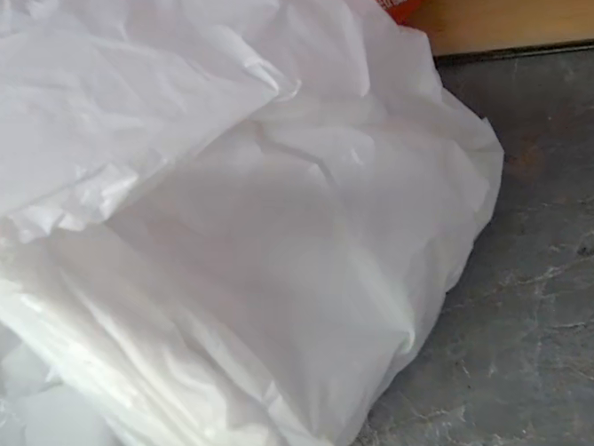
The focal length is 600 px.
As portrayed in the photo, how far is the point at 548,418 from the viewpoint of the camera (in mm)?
256

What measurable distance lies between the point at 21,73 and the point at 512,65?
0.257m

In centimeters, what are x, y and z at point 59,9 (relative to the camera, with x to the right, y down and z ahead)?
(-5.8, -5.0, 14.4)

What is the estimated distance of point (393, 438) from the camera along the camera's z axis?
28.3 centimetres

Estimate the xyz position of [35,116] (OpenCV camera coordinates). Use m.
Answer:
(-0.058, -0.022, 0.131)

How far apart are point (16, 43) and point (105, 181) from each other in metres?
0.041

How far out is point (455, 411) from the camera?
0.900ft

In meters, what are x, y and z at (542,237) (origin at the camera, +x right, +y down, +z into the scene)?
(0.115, 0.005, 0.280)

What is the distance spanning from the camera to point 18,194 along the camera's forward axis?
0.124 meters

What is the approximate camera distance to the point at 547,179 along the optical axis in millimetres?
287

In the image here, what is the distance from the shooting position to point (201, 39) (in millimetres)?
147

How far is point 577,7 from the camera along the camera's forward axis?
0.291m

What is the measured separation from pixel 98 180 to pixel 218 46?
45mm

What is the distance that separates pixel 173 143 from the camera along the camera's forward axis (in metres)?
0.135

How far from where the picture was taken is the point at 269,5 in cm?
15.7
